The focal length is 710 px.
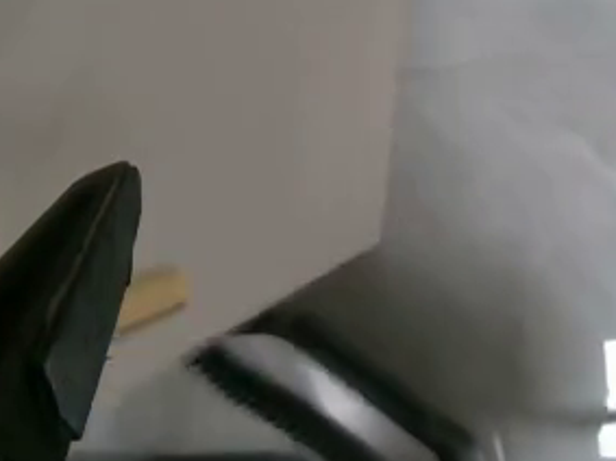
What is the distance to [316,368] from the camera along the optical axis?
0.517 meters

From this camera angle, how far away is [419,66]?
0.719 meters

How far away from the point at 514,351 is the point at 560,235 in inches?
5.00

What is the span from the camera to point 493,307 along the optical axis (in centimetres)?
72.1

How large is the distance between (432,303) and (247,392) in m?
0.280

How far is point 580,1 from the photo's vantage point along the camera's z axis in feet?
2.202

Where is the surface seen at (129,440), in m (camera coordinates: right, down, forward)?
(-0.133, 0.158, 0.553)

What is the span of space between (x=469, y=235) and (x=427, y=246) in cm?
4.4

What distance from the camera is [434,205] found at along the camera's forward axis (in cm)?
72.6

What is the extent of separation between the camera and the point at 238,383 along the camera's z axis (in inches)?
20.52

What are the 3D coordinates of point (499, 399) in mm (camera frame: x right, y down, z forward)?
(198, 174, 729)

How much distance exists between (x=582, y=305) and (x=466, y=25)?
0.304 meters

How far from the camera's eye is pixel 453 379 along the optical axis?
0.741m

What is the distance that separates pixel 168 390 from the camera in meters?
0.538

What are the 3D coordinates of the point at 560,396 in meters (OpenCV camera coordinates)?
(0.256, 0.169, 0.712)

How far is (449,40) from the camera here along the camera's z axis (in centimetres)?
70.7
